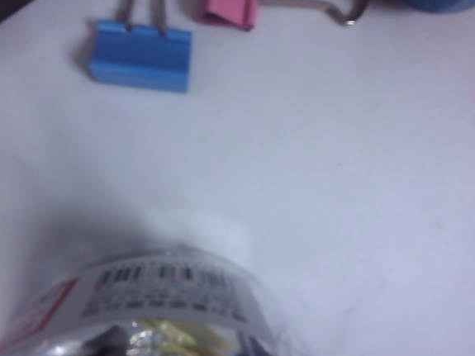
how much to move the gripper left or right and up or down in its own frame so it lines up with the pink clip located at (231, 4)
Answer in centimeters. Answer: right by 1.3 cm and up by 7.2 cm
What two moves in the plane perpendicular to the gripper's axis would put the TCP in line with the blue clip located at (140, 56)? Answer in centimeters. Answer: left by 1.2 cm and up by 6.0 cm
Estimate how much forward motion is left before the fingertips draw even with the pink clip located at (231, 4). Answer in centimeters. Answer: 4.8 cm
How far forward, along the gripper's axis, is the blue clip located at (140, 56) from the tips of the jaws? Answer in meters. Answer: 0.038 m
